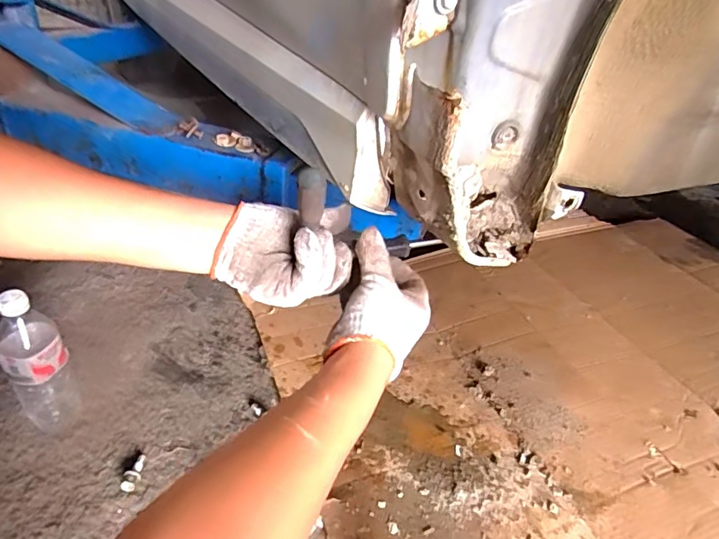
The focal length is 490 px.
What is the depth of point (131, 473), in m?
0.62
